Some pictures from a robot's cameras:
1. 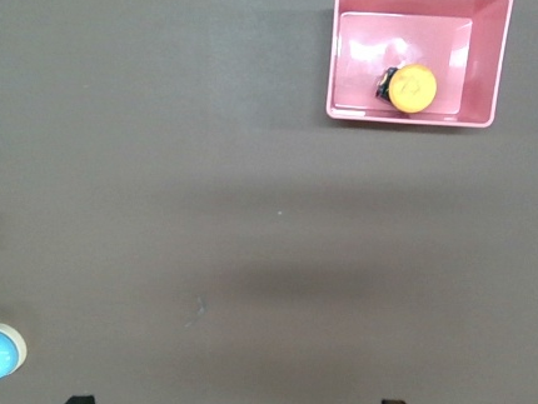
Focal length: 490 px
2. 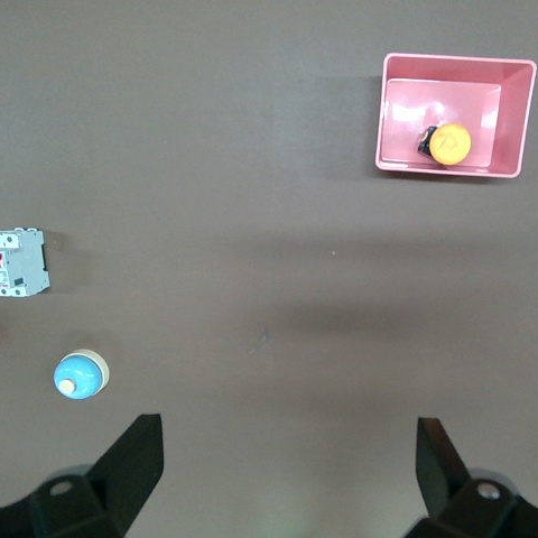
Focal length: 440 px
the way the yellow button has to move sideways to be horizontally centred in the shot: left.
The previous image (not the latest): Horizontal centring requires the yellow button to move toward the left.
